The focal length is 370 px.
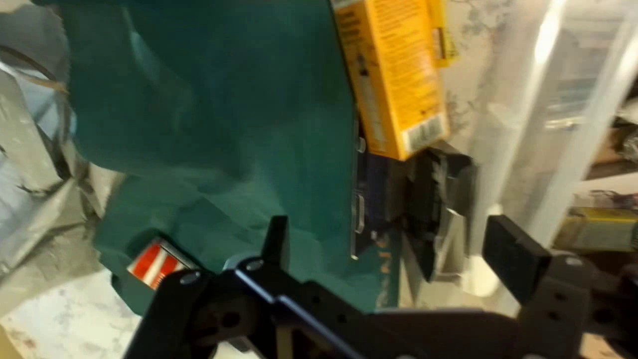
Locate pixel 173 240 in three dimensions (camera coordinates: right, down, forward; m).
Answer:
(-0.123, 0.048, 0.303)

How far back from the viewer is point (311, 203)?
0.25 meters

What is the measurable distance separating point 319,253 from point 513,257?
0.487ft

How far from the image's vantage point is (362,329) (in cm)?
8.1

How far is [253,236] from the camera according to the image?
0.26 m

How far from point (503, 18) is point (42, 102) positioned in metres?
0.45

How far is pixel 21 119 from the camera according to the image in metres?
0.26

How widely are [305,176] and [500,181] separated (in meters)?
0.12

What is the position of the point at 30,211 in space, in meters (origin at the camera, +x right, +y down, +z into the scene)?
(-0.232, 0.023, 0.292)

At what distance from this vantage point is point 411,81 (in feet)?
0.82

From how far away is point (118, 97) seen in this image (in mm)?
197

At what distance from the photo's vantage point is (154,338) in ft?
0.28

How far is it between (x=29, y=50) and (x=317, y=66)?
204mm

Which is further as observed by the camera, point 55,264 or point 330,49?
point 55,264

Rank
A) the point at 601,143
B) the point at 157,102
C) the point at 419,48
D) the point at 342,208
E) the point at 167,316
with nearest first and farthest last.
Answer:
the point at 167,316
the point at 157,102
the point at 419,48
the point at 342,208
the point at 601,143

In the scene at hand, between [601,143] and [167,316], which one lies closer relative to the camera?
[167,316]

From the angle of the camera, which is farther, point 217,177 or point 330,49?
point 330,49

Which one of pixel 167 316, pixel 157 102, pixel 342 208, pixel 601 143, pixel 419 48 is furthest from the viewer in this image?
pixel 601 143

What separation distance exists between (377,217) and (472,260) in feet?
0.30

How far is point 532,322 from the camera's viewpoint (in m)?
0.08

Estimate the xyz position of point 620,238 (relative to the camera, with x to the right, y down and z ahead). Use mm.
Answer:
(377, 72, 462)

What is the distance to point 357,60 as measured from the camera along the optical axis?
0.26 meters

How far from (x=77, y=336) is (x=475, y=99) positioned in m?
0.79
